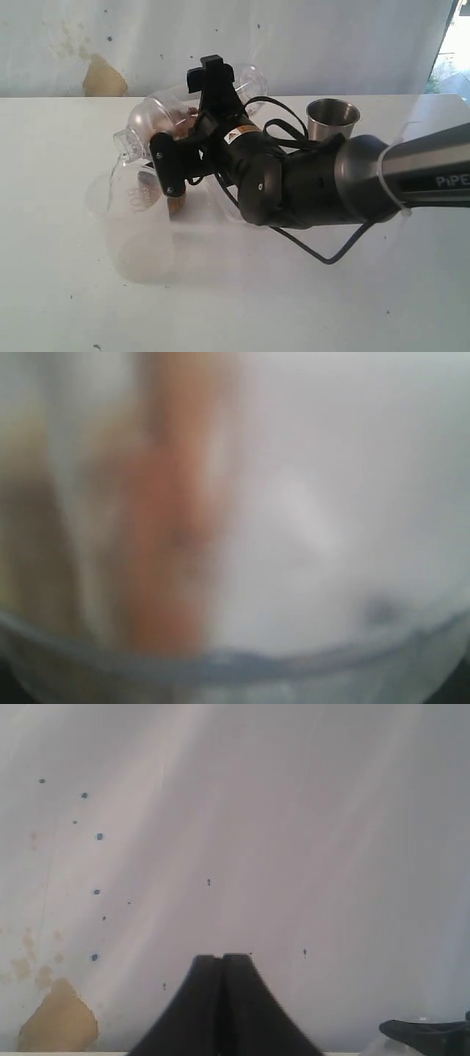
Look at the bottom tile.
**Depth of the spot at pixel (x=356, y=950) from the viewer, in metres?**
About 0.891 m

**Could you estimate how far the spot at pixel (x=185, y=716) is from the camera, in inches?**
About 27.9 in

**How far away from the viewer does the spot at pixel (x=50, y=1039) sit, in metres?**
About 0.776 m

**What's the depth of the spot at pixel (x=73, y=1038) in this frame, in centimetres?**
About 78.5 cm

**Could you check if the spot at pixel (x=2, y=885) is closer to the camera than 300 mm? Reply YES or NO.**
NO

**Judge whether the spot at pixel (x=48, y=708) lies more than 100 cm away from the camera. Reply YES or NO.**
NO

